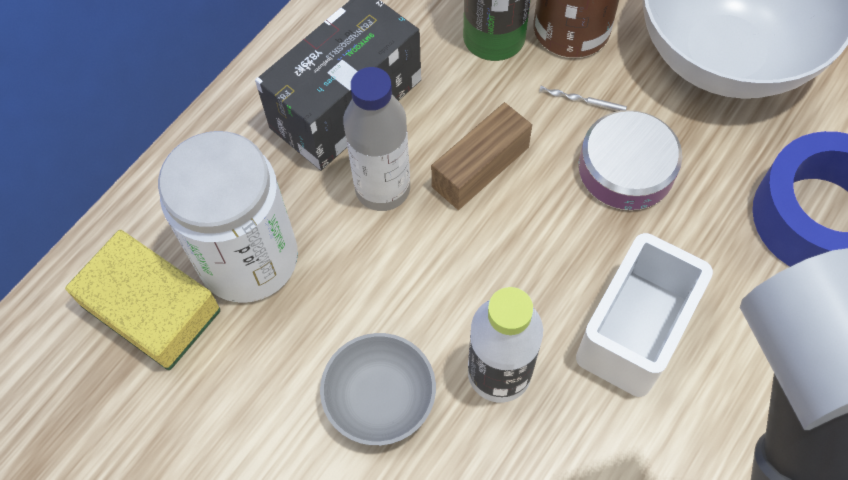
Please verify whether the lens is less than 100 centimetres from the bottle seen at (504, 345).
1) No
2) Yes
2) Yes
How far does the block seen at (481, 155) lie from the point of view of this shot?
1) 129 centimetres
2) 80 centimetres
2) 80 centimetres
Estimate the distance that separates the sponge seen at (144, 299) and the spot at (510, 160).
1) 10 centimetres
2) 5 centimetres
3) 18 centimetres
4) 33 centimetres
4) 33 centimetres
